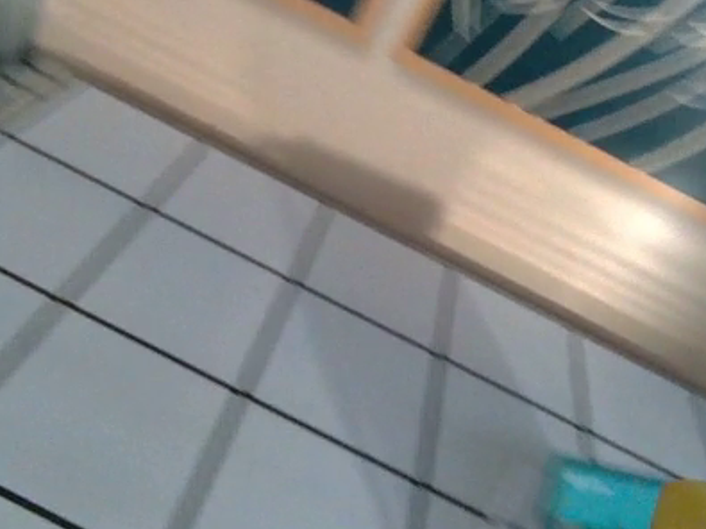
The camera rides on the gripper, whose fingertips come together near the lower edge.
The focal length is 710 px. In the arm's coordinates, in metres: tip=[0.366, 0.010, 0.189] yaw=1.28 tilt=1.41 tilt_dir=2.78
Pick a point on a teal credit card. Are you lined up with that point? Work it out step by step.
Teal credit card: at (597, 508)
Spot straight below the gripper: below the image
Gap right in the image ≈ 0.181 m
Gap up in the image ≈ 0.116 m
Image right, in the arm's axes = (cos(yaw), sin(yaw)) = (cos(1.28), sin(1.28)) = (0.287, 0.958)
Image up, in the arm's axes = (-sin(yaw), cos(yaw)) = (-0.958, 0.287)
Move = gap right × image right + gap up × image up = 0.181 × (0.287, 0.958) + 0.116 × (-0.958, 0.287) = (-0.059, 0.207) m
Goal = tip + move = (0.366, 0.010) + (-0.059, 0.207) = (0.307, 0.217) m
Distance to move = √((-0.059)² + 0.207²) = 0.215 m
Lined up (within 0.02 m)? 0.215 ≥ 0.02, so no
